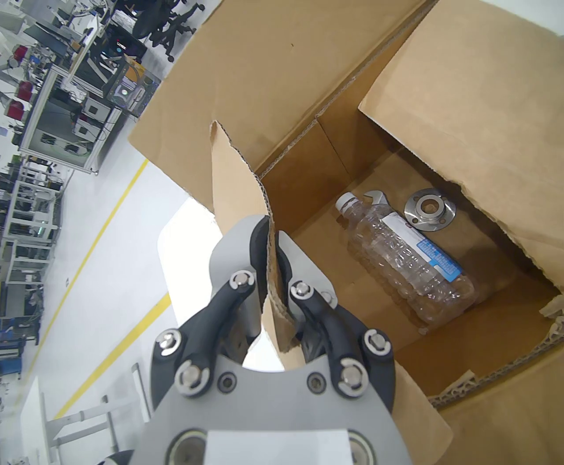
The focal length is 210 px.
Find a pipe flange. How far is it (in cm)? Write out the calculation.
Location: (428, 210)
Endpoints: (410, 196), (447, 225)
Span in the image = sqrt((447 - 410)**2 + (225 - 196)**2) = 47 px
Real span ~ 5.6 cm
Depth = focal length * real span / span in the image = 210 * 5.6 / 47 = 25.0 cm
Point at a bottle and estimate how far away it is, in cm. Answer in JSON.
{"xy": [425, 276], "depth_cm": 22.7}
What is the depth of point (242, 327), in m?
0.086
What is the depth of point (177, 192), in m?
1.692
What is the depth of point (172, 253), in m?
0.561
